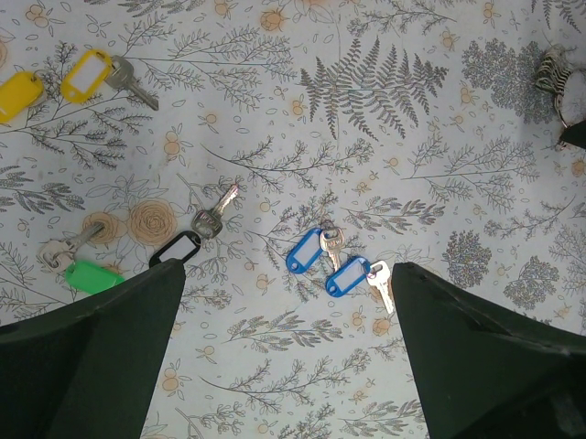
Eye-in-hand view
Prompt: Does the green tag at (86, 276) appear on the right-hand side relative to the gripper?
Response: no

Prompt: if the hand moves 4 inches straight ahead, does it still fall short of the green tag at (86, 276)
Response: no

